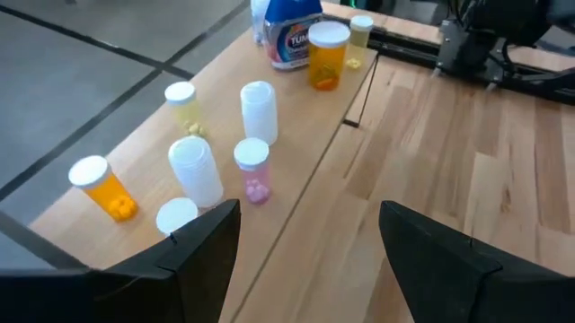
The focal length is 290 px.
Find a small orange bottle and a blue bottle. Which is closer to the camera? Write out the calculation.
Small orange bottle: pixel (92, 178), depth ≈ 20.9 cm
Blue bottle: pixel (292, 14), depth ≈ 32.2 cm
Depths: 20.9 < 32.2
Answer: small orange bottle
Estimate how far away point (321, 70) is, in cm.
33.8
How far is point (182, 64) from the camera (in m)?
2.040
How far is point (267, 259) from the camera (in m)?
0.232
